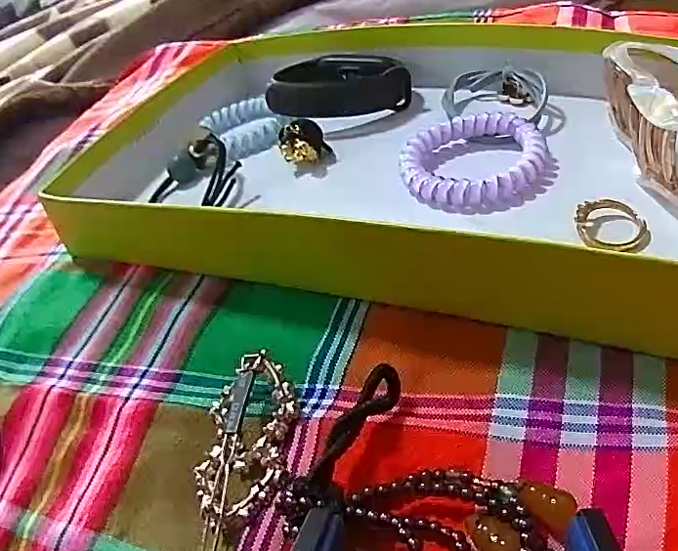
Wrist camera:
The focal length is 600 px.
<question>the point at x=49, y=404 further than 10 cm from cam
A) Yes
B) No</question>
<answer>A) Yes</answer>
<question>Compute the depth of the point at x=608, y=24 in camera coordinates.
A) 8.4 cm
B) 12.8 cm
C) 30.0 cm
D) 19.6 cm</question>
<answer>C) 30.0 cm</answer>
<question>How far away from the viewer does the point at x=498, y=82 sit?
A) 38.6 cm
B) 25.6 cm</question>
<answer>B) 25.6 cm</answer>
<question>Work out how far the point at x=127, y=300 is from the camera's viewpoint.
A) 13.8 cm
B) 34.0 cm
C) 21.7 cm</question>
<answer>C) 21.7 cm</answer>
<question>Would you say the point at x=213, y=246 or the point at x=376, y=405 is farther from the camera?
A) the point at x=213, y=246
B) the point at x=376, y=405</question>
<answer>A) the point at x=213, y=246</answer>
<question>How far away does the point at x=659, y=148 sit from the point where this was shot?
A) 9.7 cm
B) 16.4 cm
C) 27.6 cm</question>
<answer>B) 16.4 cm</answer>
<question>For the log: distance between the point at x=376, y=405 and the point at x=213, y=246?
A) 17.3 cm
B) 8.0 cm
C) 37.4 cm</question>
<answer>B) 8.0 cm</answer>
